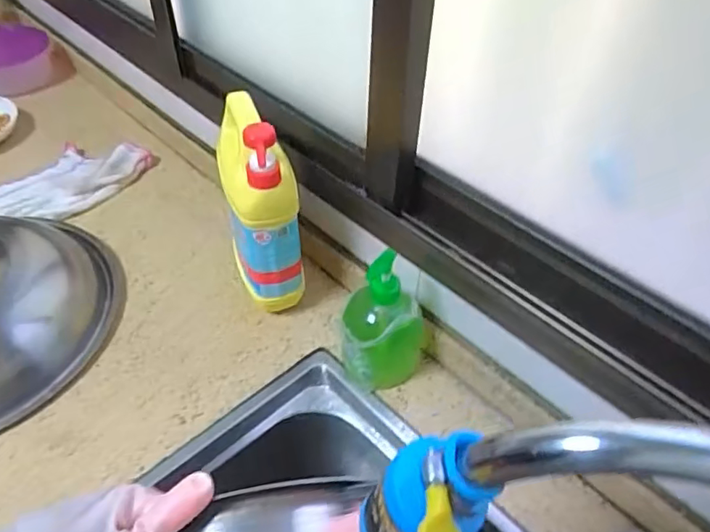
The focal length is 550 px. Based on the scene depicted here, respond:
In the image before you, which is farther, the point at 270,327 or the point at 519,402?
the point at 270,327

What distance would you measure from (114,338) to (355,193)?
324mm

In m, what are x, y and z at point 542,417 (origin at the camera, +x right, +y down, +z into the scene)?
(0.183, 0.147, 0.530)

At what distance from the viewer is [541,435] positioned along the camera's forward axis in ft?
0.620

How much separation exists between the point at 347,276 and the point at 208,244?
0.204 m

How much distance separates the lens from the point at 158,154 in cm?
92.9

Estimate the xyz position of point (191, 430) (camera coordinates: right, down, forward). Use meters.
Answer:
(-0.165, 0.167, 0.555)

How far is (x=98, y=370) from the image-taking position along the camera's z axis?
603mm

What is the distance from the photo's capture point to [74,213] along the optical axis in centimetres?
78.3

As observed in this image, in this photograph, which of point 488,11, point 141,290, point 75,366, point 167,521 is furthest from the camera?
point 141,290

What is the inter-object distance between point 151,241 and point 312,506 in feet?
1.631

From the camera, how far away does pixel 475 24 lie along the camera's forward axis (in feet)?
1.593

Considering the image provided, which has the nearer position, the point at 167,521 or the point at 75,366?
the point at 167,521

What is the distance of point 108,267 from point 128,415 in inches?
8.69

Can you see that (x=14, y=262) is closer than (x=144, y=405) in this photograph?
No

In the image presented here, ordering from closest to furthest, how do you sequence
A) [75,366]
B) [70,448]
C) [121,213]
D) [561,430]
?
[561,430], [70,448], [75,366], [121,213]

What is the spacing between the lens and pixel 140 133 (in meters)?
0.961

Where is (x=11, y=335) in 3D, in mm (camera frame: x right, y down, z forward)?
(-385, 78, 616)

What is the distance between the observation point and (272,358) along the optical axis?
62.1cm

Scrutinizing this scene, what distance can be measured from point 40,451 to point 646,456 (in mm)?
556

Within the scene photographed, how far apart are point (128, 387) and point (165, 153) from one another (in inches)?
18.76

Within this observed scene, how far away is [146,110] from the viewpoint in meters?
0.933

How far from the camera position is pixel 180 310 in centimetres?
66.6
